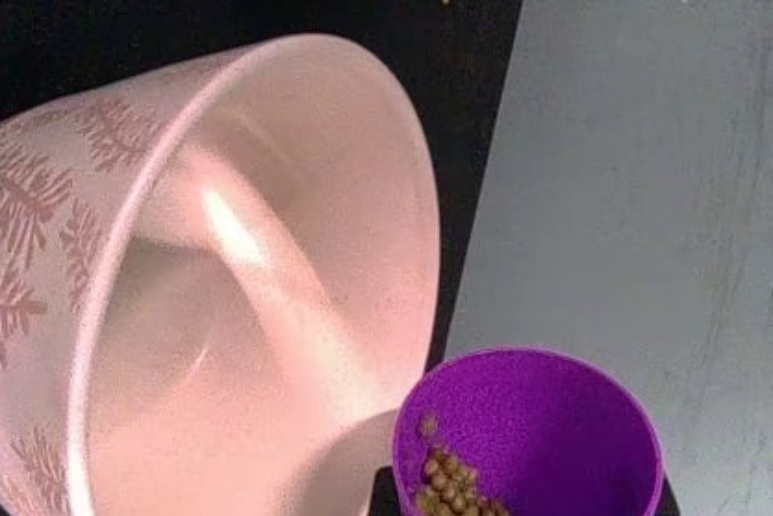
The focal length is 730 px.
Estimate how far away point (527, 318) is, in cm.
75.9
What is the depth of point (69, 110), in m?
0.155
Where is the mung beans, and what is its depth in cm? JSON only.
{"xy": [460, 507], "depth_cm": 16.2}
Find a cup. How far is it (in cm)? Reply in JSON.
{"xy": [525, 483], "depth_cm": 16.7}
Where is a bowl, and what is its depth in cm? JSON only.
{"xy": [152, 335], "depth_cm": 21.3}
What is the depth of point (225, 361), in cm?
23.2
